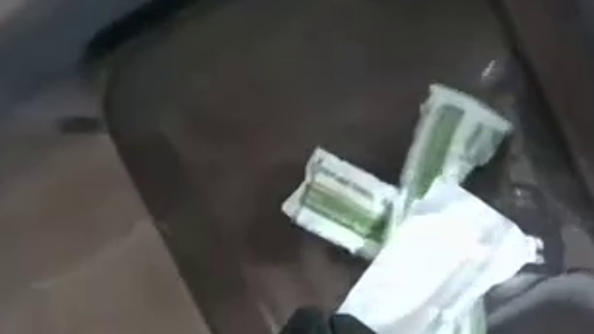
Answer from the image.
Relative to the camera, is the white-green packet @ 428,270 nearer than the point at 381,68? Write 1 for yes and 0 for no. 1
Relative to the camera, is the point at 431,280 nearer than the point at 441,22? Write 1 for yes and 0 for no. 1
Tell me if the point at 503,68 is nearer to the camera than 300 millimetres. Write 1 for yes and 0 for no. 1
